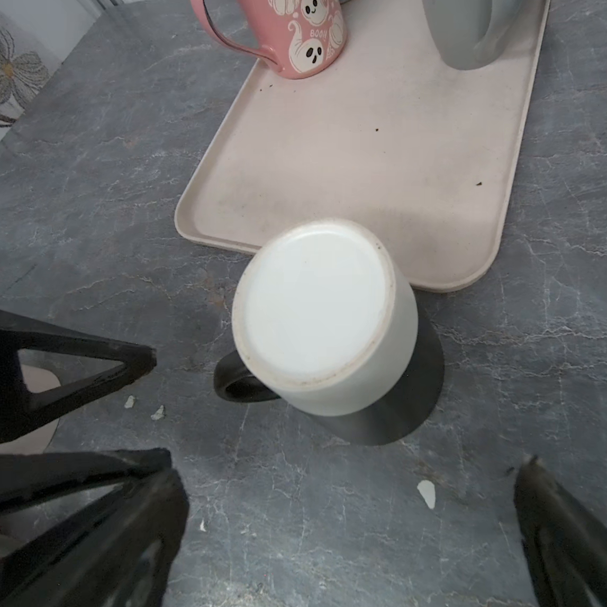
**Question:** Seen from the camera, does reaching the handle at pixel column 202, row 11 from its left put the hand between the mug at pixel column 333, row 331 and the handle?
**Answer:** No.

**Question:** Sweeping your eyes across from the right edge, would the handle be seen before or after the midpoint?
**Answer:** After.

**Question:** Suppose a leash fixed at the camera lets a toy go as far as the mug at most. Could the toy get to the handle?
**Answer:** No.

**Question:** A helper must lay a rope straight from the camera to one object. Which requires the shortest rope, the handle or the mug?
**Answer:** The mug.

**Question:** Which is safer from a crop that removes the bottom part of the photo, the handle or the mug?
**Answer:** The handle.

